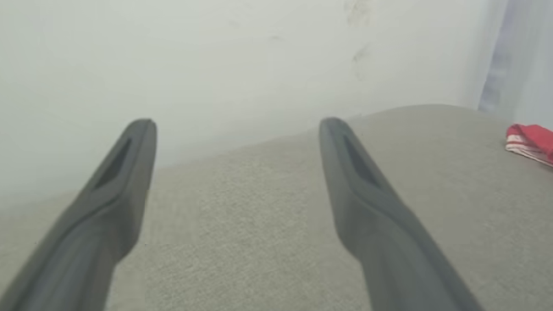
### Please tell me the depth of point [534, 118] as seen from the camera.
99.8 centimeters, roughly.

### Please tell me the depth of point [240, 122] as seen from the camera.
67.2 centimeters, roughly.

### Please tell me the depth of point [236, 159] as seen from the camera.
44.2 centimeters, roughly.

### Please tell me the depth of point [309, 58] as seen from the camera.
70.0 centimeters, roughly.

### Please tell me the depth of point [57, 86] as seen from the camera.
47.5 centimeters, roughly.

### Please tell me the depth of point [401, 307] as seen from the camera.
6.7 centimeters, roughly.

